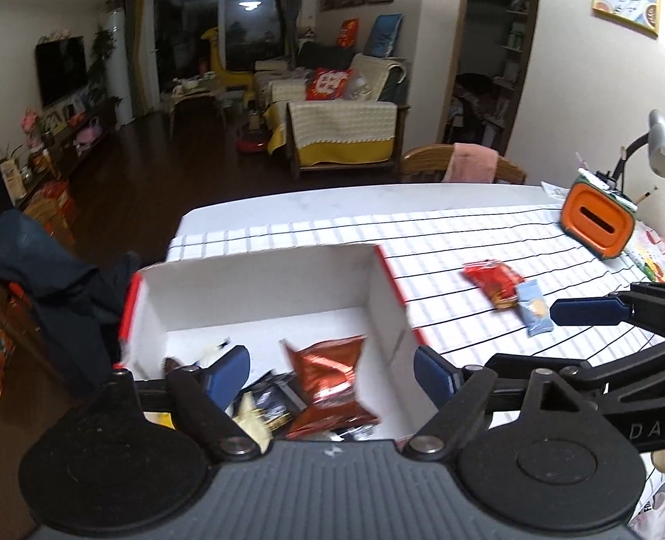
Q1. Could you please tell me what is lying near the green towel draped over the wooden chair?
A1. The towel draped over the wooden chair is actually pink, not green, and the table is right beside it.

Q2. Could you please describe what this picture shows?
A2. A black gripper is held over an open white box with red edges containing several packets, on a table with a checked cloth, with a living room in the background.

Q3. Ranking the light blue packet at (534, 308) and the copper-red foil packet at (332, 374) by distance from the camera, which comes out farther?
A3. The light blue packet, I'd say.

